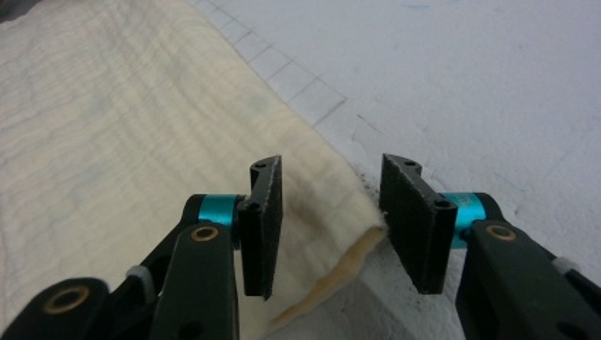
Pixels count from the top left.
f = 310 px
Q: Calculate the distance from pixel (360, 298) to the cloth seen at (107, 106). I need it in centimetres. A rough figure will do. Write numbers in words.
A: Seventeen centimetres.
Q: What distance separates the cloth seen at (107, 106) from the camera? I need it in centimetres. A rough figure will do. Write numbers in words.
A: Seventeen centimetres.
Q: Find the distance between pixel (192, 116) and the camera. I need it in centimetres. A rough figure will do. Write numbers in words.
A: Fifteen centimetres.
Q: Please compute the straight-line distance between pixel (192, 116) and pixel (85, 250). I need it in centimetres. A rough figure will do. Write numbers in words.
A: Seven centimetres.
